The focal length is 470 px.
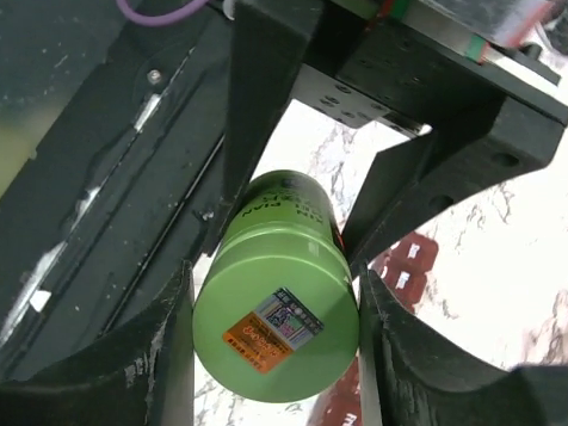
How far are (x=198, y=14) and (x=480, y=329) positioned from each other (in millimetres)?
374

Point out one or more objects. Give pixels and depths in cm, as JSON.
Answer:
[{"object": "bottle", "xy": [276, 308], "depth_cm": 13.0}]

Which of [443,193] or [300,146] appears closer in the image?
[443,193]

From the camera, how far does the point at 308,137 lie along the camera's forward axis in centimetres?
41.7

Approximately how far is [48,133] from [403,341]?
0.39 m

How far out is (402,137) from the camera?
0.43 m

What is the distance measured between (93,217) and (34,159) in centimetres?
6.9

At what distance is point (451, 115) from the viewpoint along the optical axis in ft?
0.49

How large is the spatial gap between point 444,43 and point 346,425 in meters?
0.30

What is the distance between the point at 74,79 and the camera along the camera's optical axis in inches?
16.00

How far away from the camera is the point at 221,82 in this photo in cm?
42.2

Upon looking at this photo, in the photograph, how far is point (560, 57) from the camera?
0.46 metres

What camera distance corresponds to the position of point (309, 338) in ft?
0.43

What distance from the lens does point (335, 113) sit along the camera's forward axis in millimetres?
207

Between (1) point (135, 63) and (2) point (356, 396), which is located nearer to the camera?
(2) point (356, 396)

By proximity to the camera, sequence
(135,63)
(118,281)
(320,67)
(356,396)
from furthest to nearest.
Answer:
(135,63) > (118,281) > (356,396) > (320,67)

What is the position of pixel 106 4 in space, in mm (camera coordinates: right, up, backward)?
(-158, 187, -425)

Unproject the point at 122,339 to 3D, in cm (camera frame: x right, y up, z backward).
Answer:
(-3.2, -2.5, -9.3)
